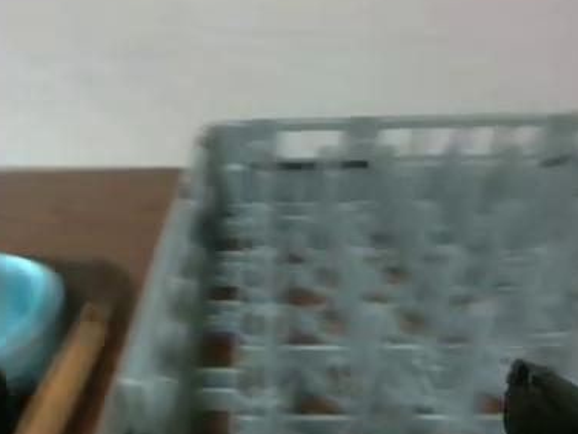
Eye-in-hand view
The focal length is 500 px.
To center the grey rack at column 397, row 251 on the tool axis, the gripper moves 12.5 cm right and 12.4 cm down.
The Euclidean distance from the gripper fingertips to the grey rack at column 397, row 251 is 35.4 cm.
